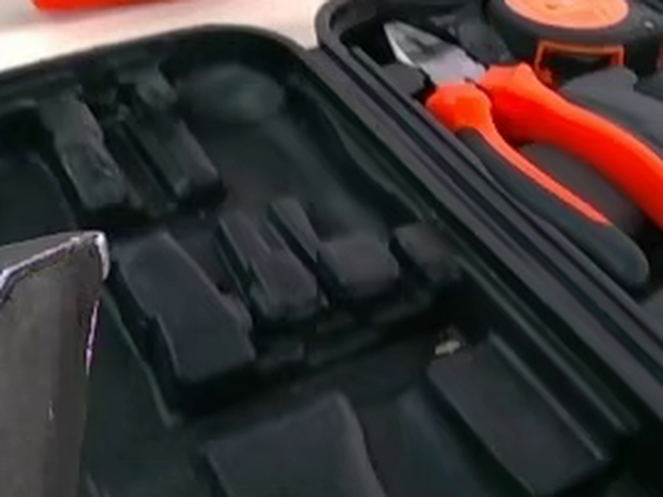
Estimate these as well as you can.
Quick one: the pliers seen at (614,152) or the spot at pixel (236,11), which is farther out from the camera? The spot at pixel (236,11) is further.
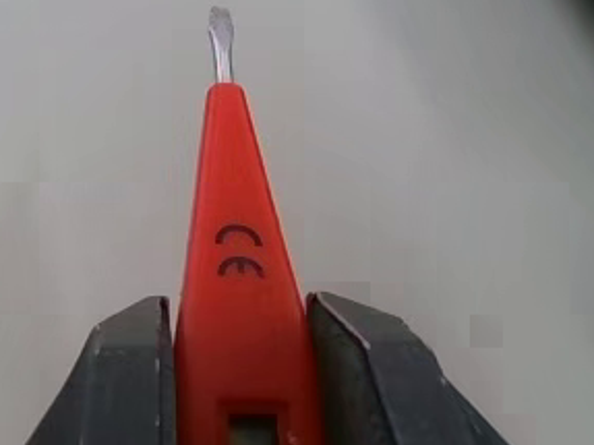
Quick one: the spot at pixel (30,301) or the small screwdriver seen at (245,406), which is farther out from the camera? The spot at pixel (30,301) is further.
